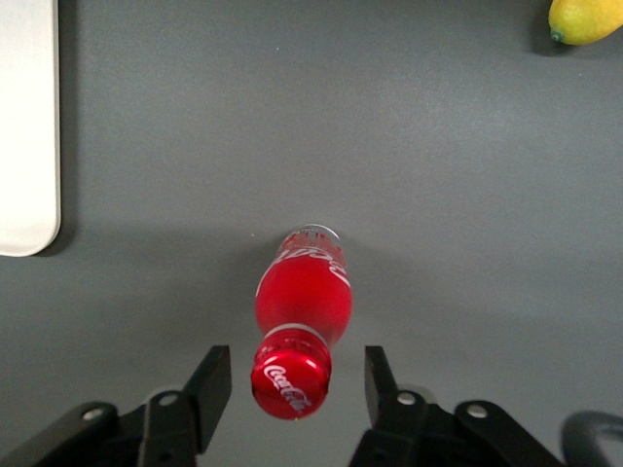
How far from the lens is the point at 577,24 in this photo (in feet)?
0.823

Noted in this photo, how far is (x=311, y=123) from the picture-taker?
11.16 inches

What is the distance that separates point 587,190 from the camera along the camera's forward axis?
296mm

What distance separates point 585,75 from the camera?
0.280 metres

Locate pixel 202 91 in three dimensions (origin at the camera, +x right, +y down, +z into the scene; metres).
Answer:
(-0.084, -0.106, 0.278)

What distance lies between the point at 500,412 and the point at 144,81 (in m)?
0.297

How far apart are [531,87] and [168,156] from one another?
28.1 cm

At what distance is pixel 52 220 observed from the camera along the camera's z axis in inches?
11.51

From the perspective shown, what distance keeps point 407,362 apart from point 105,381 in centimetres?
25.9

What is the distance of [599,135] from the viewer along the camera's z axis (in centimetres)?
28.8

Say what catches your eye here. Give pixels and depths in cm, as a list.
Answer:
- bottle (301, 310): 16.3 cm

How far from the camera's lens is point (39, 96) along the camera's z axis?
0.276m

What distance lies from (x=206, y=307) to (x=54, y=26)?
9.26 inches

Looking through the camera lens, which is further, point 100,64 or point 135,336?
point 135,336

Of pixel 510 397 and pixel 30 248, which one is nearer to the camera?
pixel 30 248

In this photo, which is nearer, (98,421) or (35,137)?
(98,421)

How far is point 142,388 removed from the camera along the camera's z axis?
0.320 meters

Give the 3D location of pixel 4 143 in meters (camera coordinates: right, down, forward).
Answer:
(-0.236, -0.069, 0.281)
